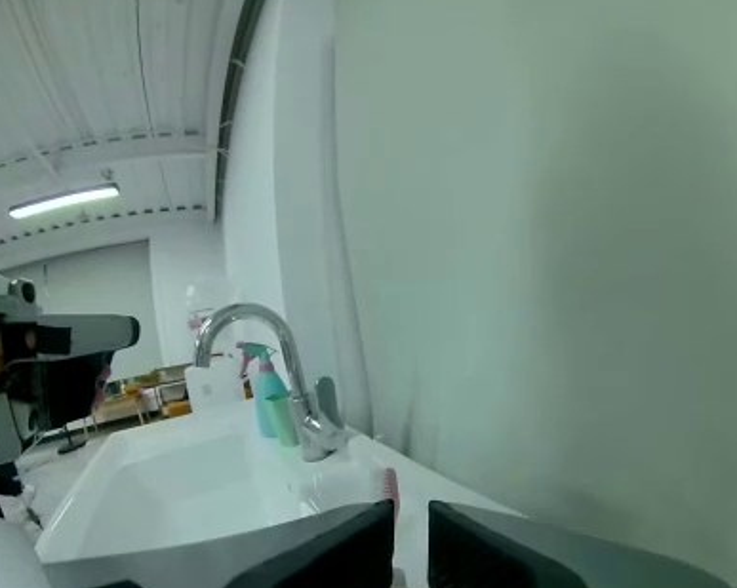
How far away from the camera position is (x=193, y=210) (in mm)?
4630

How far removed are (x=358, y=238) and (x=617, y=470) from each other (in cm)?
65.7

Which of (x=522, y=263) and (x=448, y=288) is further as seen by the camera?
(x=448, y=288)

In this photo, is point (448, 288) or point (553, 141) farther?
point (448, 288)

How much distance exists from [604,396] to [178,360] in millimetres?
5214

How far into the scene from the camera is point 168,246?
438.9 centimetres

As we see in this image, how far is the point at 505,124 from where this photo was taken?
0.334 metres

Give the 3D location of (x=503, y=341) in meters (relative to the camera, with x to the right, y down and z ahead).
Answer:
(0.177, 0.058, 0.347)

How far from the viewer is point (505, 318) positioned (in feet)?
1.132

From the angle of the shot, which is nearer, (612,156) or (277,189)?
(612,156)

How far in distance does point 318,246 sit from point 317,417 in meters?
0.472

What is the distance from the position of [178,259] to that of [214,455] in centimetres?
482.1

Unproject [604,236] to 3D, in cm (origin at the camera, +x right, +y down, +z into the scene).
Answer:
(22.7, -7.0, 23.4)

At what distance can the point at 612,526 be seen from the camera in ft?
0.603

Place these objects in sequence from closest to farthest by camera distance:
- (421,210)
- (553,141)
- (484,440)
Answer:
1. (553,141)
2. (484,440)
3. (421,210)

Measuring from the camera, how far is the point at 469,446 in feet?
1.321

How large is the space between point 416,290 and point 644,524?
0.477 metres

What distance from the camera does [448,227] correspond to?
435 millimetres

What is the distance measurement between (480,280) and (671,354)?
24.9 cm

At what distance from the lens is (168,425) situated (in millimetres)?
729

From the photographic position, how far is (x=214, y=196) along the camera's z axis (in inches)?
154.35

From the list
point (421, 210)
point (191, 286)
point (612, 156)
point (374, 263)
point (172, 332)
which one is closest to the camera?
point (612, 156)

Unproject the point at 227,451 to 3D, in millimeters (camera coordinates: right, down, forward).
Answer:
(-333, 337, 564)
